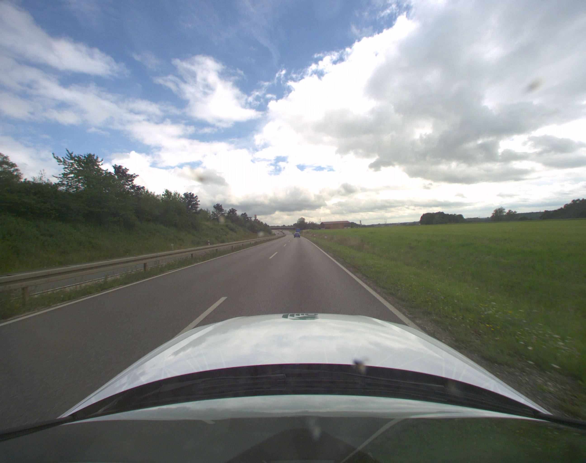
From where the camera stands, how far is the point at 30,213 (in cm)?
2003

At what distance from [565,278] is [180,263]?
1462 centimetres

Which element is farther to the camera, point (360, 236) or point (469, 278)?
point (360, 236)

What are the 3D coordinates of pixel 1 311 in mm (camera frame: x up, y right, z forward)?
(-1759, -6517, 4833)

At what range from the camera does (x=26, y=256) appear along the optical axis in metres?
16.4

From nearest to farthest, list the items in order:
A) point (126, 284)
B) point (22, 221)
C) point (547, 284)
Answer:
point (547, 284) → point (126, 284) → point (22, 221)

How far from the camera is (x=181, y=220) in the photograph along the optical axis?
147 ft

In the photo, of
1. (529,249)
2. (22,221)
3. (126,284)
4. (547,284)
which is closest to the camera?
(547,284)

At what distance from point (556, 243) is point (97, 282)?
1763 centimetres

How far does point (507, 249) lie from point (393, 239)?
997 cm

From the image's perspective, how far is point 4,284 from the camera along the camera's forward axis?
4656 millimetres

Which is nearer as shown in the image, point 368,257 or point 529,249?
point 529,249

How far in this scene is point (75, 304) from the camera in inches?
199

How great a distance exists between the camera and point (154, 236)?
33733 millimetres

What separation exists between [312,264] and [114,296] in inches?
281

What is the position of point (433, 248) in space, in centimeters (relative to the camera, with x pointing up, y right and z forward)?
(-100, 745, 1194)

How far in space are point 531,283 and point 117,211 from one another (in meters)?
39.4

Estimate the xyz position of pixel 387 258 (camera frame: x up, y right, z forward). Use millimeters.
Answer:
(-1762, 5751, 13916)

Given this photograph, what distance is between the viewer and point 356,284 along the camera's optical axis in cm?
628

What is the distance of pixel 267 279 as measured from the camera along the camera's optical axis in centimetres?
704

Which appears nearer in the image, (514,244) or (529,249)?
(529,249)

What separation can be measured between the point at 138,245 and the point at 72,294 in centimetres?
2648

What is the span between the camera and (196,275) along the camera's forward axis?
806 centimetres
